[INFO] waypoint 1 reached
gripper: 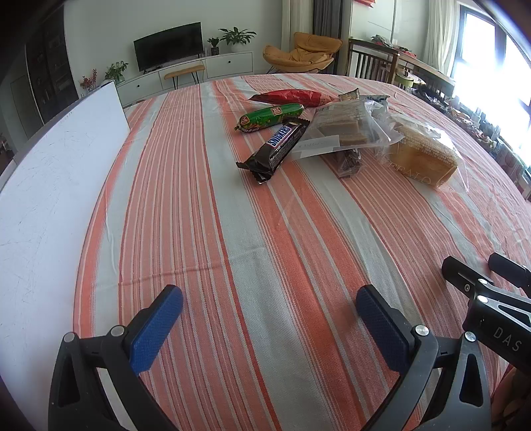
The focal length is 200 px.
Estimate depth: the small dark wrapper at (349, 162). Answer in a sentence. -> It's about 6.4 inches away.
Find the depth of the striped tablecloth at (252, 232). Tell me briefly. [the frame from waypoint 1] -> Depth: 5.4 inches.
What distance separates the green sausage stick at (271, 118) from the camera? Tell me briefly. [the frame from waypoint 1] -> About 8.5 inches from the camera.
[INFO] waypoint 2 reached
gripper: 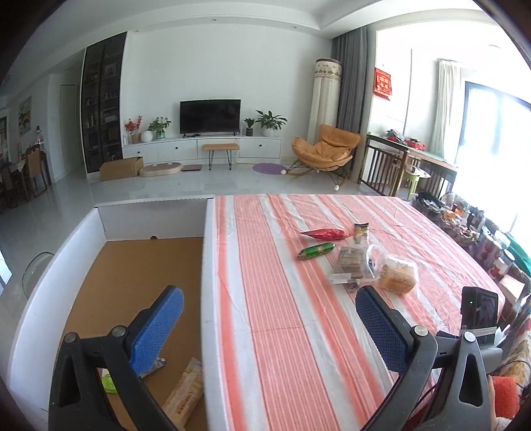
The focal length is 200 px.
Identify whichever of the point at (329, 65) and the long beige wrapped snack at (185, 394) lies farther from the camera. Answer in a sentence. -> It's the point at (329, 65).
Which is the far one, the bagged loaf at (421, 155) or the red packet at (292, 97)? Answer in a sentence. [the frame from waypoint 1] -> The red packet is more distant.
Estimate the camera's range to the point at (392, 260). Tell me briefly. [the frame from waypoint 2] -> Roughly 14.1 inches from the viewpoint.
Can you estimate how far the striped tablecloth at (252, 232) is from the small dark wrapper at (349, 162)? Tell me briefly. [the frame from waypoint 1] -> 4.1 inches
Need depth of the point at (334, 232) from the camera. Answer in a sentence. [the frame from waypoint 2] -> It's about 19.1 inches away.
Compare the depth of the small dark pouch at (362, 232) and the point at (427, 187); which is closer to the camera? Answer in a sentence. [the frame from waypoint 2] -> The small dark pouch at (362, 232) is in front.
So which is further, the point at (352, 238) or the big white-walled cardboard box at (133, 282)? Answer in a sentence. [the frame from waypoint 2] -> The more distant is the point at (352, 238).
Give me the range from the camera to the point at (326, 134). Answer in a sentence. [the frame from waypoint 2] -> The point at (326, 134) sits about 97.0 inches away.
